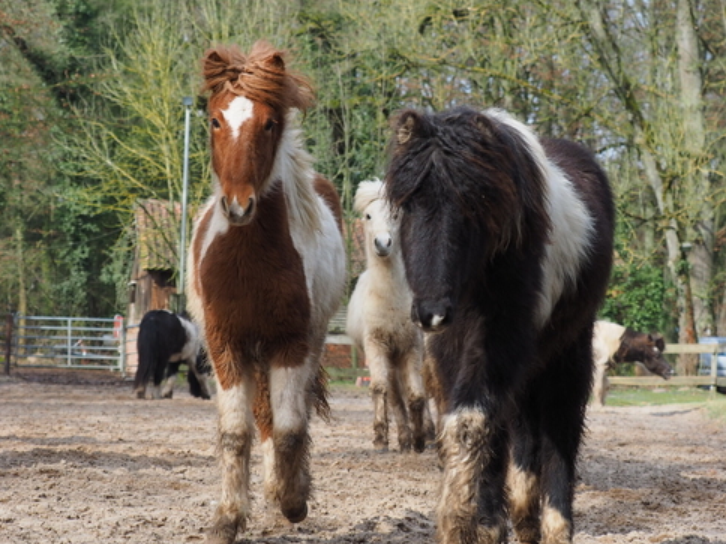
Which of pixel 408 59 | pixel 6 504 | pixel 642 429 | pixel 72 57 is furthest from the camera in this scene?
pixel 72 57

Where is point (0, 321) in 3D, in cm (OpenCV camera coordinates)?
(-1273, 174, 3802)

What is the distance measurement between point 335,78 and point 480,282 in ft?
77.4

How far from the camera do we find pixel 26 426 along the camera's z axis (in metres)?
12.0

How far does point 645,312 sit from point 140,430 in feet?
63.2

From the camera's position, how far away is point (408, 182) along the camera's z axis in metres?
4.18

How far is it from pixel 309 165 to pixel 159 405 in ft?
39.4

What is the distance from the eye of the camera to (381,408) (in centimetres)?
1033

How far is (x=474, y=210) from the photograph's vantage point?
13.6 feet

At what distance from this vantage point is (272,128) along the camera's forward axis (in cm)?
553

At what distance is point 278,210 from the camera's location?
5.63 meters

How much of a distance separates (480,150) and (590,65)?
20318mm

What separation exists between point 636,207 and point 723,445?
1719cm

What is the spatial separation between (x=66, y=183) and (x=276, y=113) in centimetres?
3047

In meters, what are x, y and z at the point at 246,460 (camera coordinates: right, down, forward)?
(-0.59, 0.96, 5.53)

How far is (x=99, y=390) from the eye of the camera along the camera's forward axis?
22.2 meters

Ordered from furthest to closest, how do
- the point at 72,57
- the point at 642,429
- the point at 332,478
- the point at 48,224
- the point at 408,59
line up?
the point at 48,224, the point at 72,57, the point at 408,59, the point at 642,429, the point at 332,478

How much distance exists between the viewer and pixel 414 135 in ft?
14.0

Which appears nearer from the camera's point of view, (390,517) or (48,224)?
(390,517)

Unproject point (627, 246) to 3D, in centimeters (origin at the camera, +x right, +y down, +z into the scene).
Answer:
(595, -58, 2454)

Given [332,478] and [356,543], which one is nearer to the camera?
[356,543]

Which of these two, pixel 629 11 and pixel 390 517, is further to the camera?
pixel 629 11

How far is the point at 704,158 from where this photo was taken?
23236 mm
